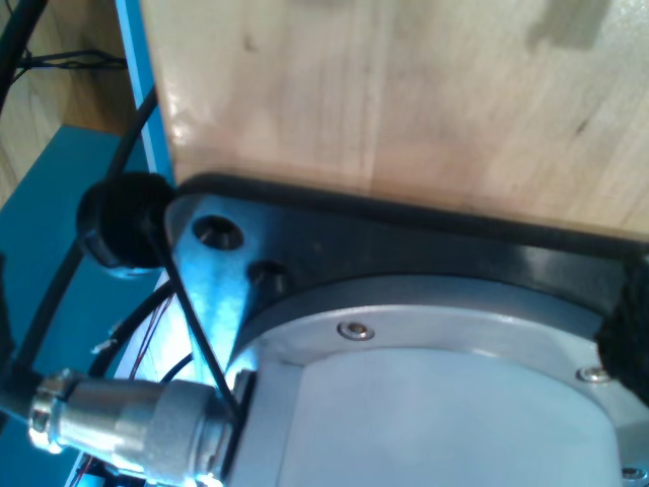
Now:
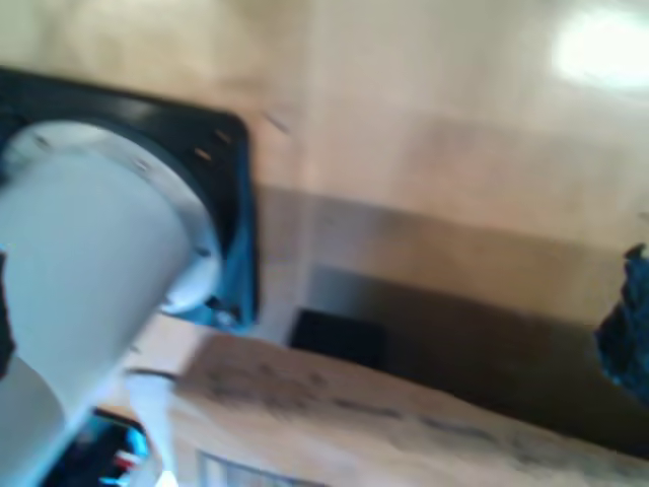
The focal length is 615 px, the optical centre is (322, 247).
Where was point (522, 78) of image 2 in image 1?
out of view
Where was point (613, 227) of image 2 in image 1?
out of view
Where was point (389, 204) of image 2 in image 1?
out of view
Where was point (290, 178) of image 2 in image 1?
out of view
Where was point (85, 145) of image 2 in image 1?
[463, 341]
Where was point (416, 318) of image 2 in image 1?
out of view
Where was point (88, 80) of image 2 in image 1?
[489, 216]
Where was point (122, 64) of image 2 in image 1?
[607, 191]
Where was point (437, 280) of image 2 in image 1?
out of view
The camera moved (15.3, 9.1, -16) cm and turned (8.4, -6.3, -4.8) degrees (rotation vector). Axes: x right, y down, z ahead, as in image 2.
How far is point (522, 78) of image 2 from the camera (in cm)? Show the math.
Match in image 1: out of view, so can't triangulate
Depth ~ 22.9 cm
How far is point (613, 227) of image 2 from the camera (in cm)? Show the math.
Match in image 1: out of view, so can't triangulate
Depth ~ 25.8 cm
